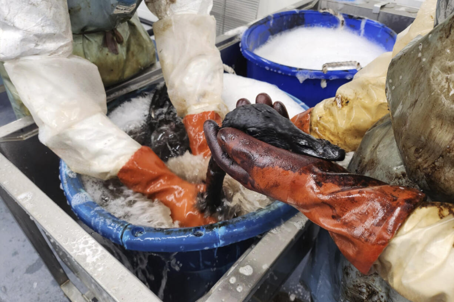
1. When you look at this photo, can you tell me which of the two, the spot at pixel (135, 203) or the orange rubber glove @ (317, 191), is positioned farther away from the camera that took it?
The spot at pixel (135, 203)
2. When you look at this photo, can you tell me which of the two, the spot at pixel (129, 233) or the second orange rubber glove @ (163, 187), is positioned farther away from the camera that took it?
The second orange rubber glove @ (163, 187)
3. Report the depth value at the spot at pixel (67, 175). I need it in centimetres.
82.6 cm
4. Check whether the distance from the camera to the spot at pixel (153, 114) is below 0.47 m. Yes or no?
No
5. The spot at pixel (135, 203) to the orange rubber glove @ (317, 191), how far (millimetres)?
470 mm
